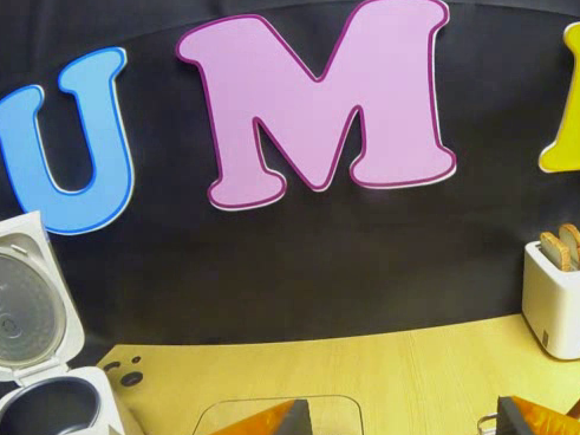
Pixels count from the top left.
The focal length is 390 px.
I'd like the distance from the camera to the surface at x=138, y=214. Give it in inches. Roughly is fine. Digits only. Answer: 23
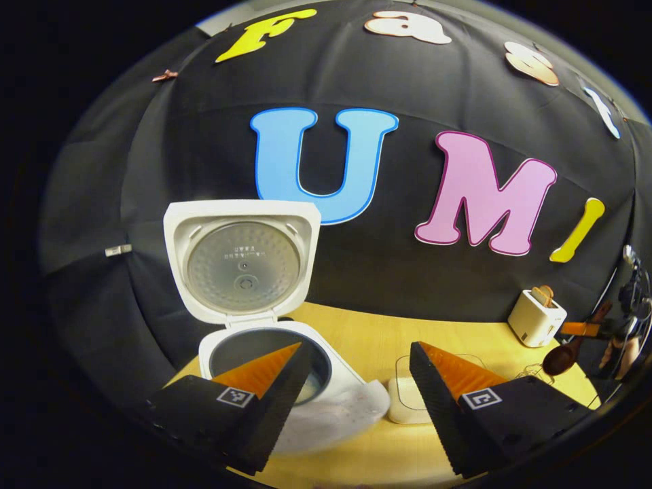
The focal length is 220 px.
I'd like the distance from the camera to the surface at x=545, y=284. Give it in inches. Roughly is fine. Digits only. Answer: 18
